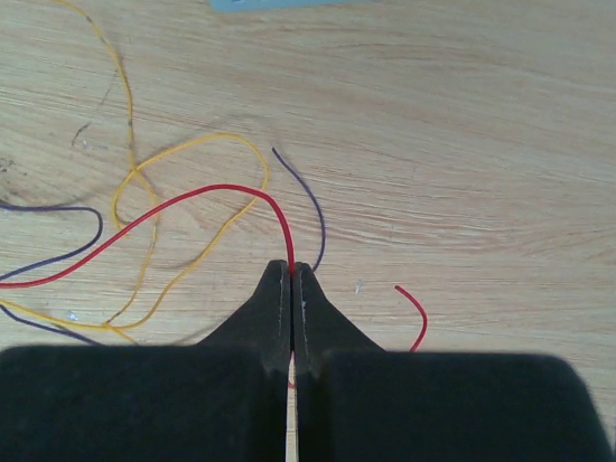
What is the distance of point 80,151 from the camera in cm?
24.7

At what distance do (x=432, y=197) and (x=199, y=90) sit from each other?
0.556 ft

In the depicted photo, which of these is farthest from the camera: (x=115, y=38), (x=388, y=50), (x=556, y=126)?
(x=556, y=126)

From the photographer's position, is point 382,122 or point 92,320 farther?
point 382,122

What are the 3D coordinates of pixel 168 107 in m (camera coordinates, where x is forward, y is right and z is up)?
(0.257, -0.082, 0.073)

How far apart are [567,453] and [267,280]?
96mm

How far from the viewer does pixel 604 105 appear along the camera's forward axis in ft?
1.107

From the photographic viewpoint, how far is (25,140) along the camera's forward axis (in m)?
0.239

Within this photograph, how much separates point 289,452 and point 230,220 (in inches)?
8.20

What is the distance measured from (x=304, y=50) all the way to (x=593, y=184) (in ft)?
0.810

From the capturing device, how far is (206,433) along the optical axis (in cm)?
3.0

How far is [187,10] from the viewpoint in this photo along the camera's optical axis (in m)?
0.256

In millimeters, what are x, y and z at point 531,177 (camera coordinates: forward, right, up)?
(324, 167, 40)

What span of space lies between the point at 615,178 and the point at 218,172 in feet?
1.014

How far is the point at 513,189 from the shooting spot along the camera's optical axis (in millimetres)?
321

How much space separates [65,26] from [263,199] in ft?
0.487

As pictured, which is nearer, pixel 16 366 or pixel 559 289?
pixel 16 366

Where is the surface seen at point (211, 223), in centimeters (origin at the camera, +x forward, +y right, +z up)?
(26.8, -5.9, 0.5)

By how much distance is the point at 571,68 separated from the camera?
1.075 feet

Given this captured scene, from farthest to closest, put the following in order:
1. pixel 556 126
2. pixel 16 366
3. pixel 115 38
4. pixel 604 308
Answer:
pixel 604 308 > pixel 556 126 > pixel 115 38 > pixel 16 366

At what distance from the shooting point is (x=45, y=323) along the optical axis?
24.8cm

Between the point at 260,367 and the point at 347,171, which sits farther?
the point at 347,171

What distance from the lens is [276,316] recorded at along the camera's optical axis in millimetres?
95
